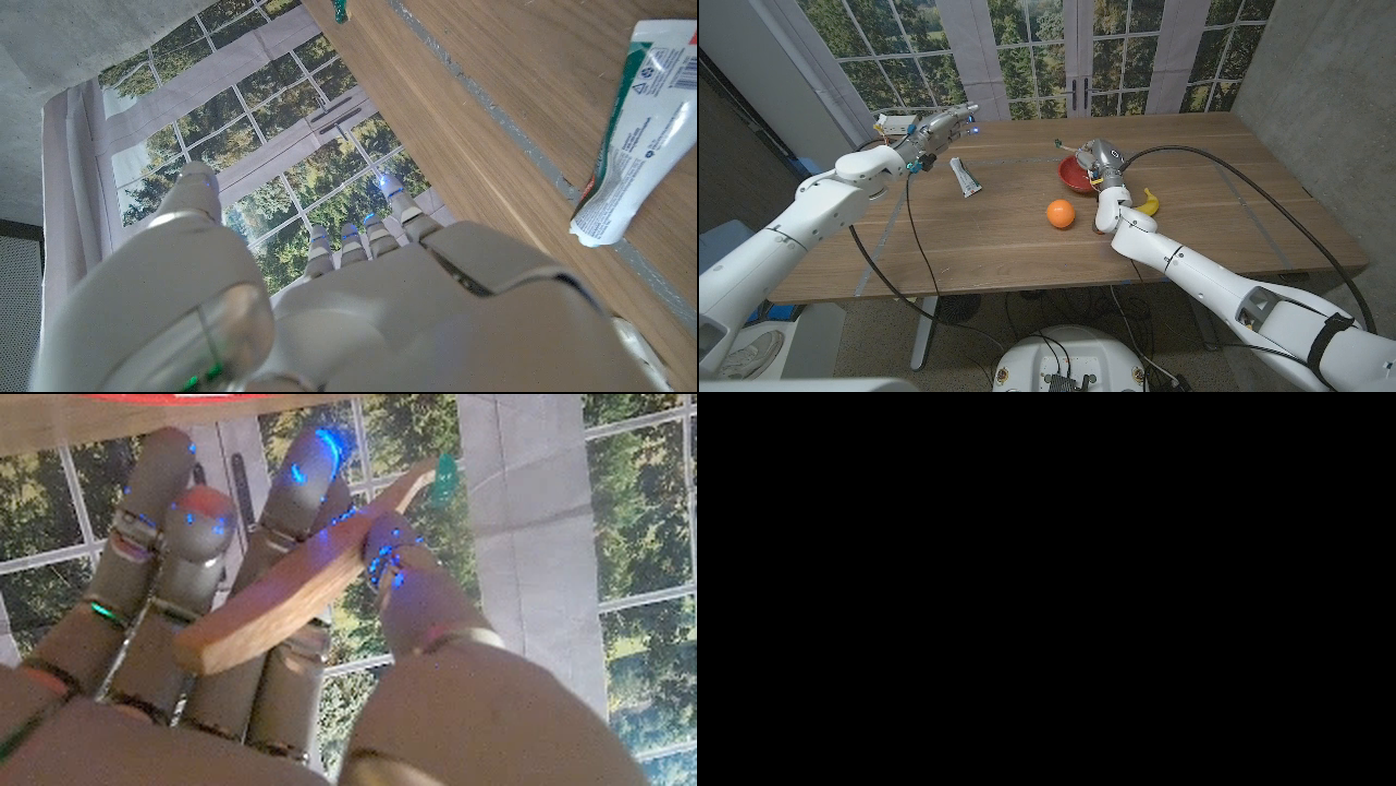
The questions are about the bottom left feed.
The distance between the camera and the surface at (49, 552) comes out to 46.9 centimeters.
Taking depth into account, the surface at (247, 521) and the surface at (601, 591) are 45.3 centimeters apart.
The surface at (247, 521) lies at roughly 51.3 centimeters from the camera.
